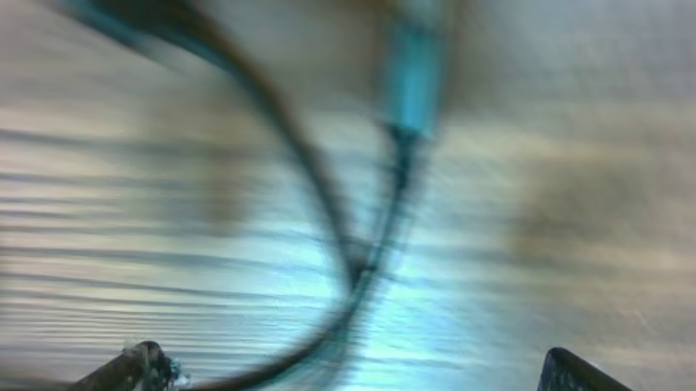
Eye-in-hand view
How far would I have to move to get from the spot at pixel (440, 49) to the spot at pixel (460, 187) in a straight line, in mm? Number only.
32

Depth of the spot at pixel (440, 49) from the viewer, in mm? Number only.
93

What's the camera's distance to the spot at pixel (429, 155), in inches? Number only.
4.1

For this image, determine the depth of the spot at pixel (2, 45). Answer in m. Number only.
0.099

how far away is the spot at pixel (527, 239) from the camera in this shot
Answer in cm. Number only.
11.2

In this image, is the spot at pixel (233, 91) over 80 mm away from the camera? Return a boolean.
true

